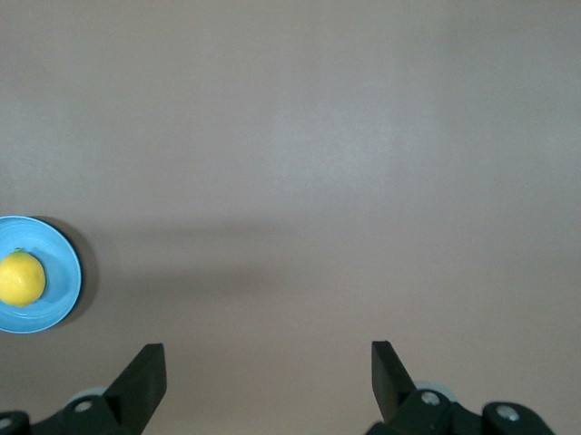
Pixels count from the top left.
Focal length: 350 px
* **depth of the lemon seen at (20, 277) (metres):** 0.54
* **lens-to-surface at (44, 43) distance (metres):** 0.56
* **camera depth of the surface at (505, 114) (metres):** 0.59
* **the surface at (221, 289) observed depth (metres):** 0.61
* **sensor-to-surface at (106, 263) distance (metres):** 0.60
